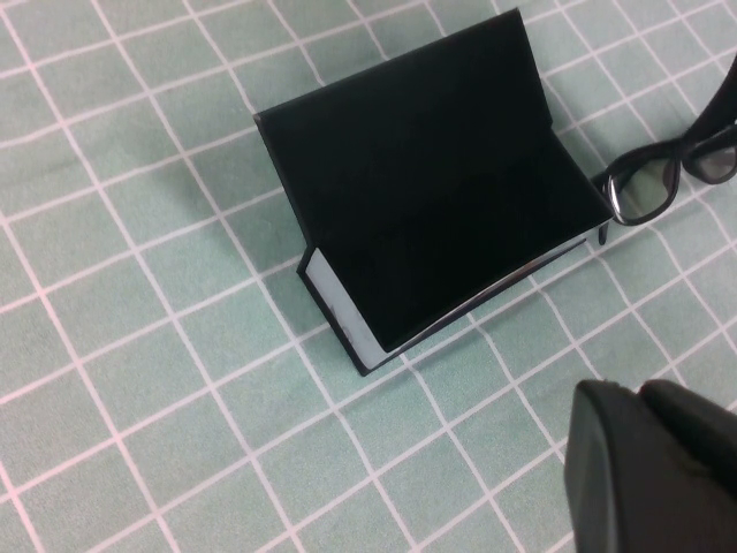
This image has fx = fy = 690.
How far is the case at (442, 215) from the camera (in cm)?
33.7
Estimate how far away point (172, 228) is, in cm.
36.0
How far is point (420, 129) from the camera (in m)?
0.347
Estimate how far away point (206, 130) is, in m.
0.384
